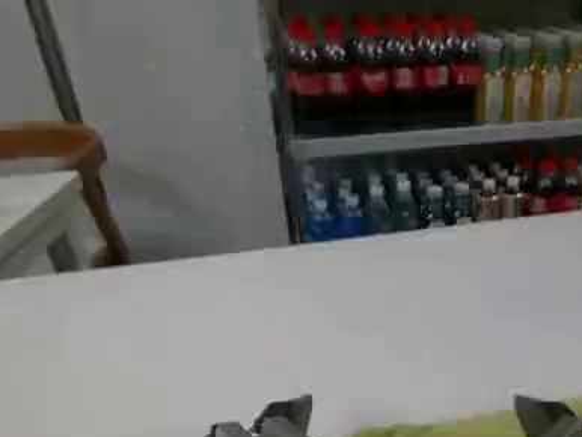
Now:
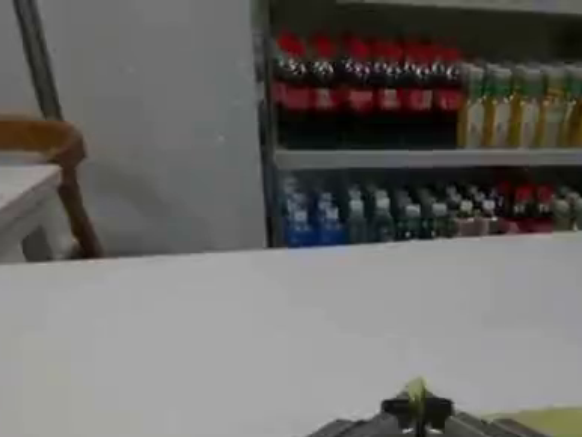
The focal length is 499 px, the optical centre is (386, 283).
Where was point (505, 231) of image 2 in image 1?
[531, 208]
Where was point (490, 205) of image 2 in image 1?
[515, 181]
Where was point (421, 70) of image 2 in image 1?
[436, 45]
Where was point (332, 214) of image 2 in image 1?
[352, 201]
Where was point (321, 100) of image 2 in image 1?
[335, 84]
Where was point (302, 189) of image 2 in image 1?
[320, 177]
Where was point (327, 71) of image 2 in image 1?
[339, 54]
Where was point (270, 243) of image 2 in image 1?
[292, 236]
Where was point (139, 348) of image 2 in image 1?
[157, 360]
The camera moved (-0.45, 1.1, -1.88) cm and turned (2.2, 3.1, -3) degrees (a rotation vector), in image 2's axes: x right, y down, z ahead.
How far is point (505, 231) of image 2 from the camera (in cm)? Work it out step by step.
In image 1: (531, 208)
Lens distortion: small
With the camera's turn undone = (531, 208) rotated by (-2.2, -3.1, 3) degrees = (505, 235)
Shift in y = 235 - 231 = 4 px, too small to triangulate
Depth ≈ 138.0 cm
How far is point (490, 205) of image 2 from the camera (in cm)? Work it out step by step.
In image 1: (515, 181)
Lens distortion: small
With the camera's turn undone = (515, 181) rotated by (-2.2, -3.1, 3) degrees = (490, 208)
Shift in y = 208 - 205 = 3 px, too small to triangulate
Depth ≈ 134.8 cm
